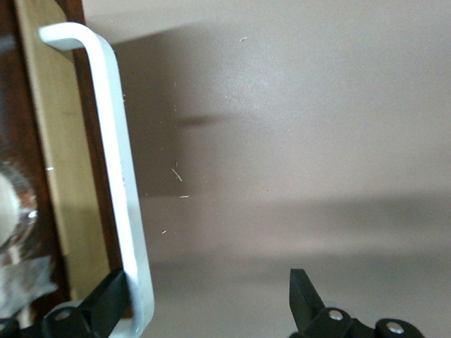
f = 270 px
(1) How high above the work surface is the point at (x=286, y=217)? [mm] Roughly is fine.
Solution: Approx. 0 millimeters
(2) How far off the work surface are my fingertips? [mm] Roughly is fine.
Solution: Approx. 118 millimeters
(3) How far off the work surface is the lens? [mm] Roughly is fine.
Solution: Approx. 266 millimeters
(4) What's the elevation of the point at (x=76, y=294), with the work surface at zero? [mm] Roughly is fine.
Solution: Approx. 152 millimeters
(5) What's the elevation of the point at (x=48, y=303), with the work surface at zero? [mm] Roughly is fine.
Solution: Approx. 164 millimeters
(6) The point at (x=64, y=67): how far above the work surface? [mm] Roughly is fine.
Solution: Approx. 130 millimeters
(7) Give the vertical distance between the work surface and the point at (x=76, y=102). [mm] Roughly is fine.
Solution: Approx. 126 millimeters
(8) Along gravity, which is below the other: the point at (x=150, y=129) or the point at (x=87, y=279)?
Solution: The point at (x=150, y=129)
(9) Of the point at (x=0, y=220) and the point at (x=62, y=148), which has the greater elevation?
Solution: The point at (x=0, y=220)
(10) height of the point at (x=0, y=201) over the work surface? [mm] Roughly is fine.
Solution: Approx. 170 millimeters
